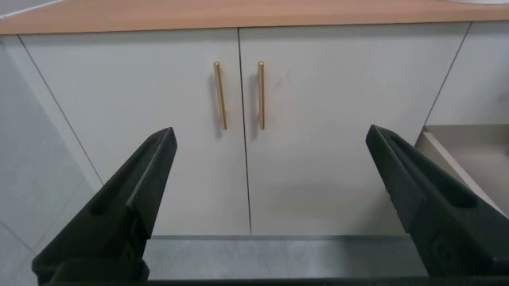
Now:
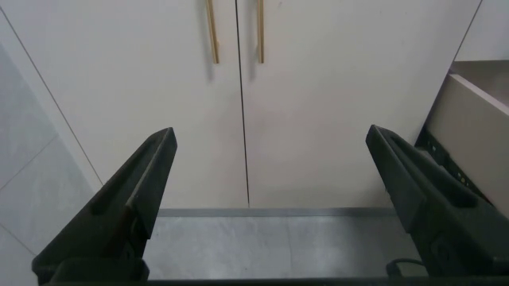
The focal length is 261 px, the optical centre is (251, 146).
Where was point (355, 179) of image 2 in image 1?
[346, 212]
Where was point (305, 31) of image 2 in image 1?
[299, 102]
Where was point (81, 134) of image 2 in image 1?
[105, 177]
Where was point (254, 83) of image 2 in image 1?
[256, 139]
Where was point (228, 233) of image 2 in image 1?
[232, 255]
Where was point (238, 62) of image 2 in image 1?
[242, 124]
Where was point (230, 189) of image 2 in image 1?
[234, 220]
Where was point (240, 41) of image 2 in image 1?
[244, 110]
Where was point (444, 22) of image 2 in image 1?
[417, 95]
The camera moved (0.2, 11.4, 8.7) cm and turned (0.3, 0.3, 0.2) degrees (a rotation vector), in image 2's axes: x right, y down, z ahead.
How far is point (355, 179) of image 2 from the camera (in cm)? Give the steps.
Same point in image 1: (346, 212)
Lens distortion: small
Without the rotation = (346, 212) rotated by (-0.3, -0.3, -0.2) degrees = (345, 213)
Disparity in y = 213 - 179 = 34 px
Pixels from centre = 213 - 146 = 67 px
Depth = (focal length * move down - pixels from centre * move ahead) / disparity = (261 * 11.4 - 67 * 8.7) / 34 = (2975.4 - 582.9) / 34 = 2392.5 / 34 = 70.4 cm
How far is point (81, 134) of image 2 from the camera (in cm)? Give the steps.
Same point in image 1: (105, 177)
Lens distortion: small
Without the rotation = (105, 177) rotated by (-0.3, -0.3, -0.2) degrees = (103, 179)
Disparity in y = 179 - 134 = 45 px
Pixels from centre = 179 - 146 = 33 px
Depth = (focal length * move down - pixels from centre * move ahead) / disparity = (261 * 11.4 - 33 * 8.7) / 45 = (2975.4 - 287.1) / 45 = 2688.3 / 45 = 59.7 cm
